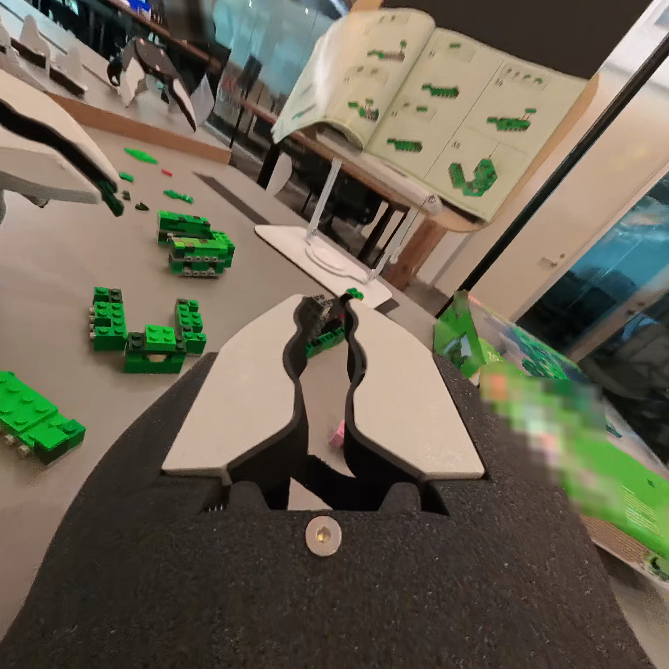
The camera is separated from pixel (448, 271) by 3694 millimeters.
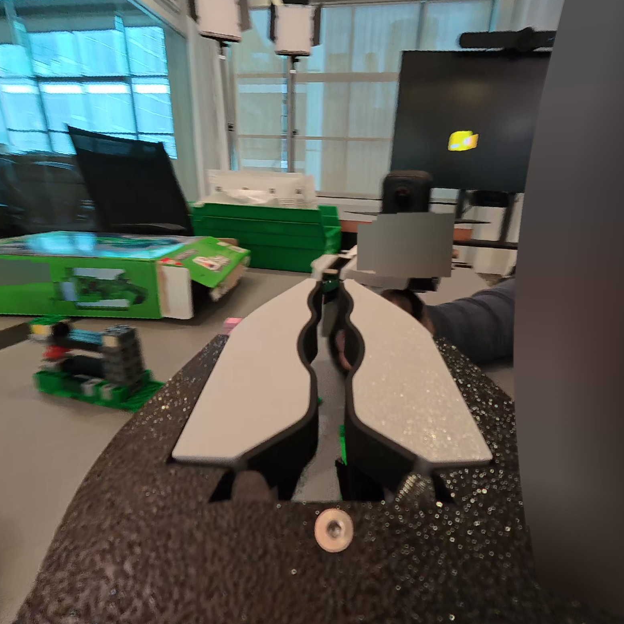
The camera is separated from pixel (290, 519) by 52 millimeters.
